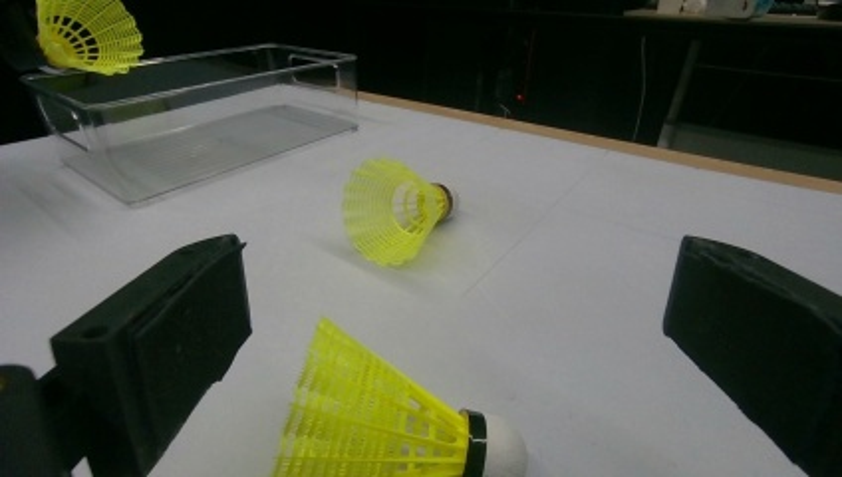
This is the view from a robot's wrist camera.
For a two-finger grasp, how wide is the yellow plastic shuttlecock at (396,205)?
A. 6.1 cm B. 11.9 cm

A

